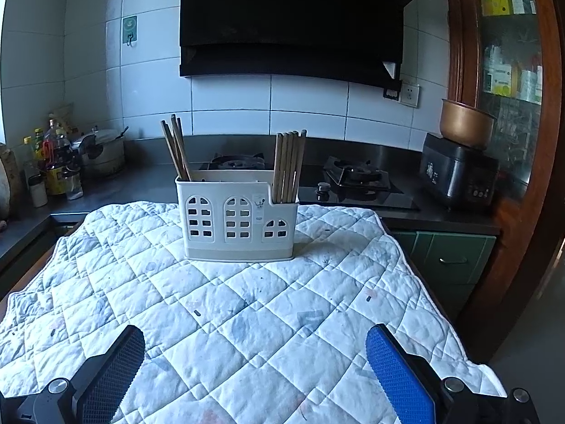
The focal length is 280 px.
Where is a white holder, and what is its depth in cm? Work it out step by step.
Pixel: (230, 218)
Opposite edges: (181, 215), (296, 215)
Span in the image = 296 - 181 = 115 px
Physical span ≈ 18.9 cm
Distance = focal length × physical span / span in the image = 280 × 18.9 / 115 = 46.0 cm
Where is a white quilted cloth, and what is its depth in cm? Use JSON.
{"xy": [255, 361], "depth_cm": 31.0}
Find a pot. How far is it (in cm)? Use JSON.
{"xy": [467, 125], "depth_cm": 66.8}
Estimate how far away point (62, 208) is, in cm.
76.2
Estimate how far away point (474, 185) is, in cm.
71.1
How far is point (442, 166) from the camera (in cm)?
78.2
